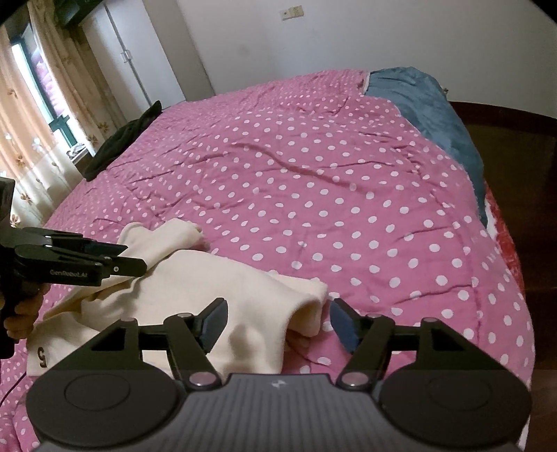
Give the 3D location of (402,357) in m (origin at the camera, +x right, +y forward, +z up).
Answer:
(0.083, 0.146, -0.078)

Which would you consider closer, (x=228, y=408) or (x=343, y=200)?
(x=228, y=408)

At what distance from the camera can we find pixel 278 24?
4.718ft

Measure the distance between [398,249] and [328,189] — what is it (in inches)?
4.73

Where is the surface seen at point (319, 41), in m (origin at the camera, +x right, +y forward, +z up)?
(0.307, 1.487, 1.484)

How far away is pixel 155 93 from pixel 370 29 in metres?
1.71

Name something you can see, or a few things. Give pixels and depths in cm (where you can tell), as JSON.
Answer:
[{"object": "dark number", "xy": [42, 356]}, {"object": "blue blanket", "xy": [435, 104], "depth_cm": 55.7}]

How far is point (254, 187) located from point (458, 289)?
0.897ft

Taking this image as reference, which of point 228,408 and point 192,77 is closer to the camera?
point 228,408

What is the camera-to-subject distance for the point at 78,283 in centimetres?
16.2

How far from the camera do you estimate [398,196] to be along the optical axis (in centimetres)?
25.6

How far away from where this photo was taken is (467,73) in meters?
1.26

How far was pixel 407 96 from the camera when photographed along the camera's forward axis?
609 millimetres

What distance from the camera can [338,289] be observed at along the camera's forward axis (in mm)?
215

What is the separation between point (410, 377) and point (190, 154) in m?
0.45

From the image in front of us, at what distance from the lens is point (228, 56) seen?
1.72m

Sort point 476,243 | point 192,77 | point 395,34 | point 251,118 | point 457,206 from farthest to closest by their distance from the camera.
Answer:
1. point 192,77
2. point 395,34
3. point 251,118
4. point 457,206
5. point 476,243

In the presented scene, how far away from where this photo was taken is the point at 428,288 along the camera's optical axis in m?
0.18
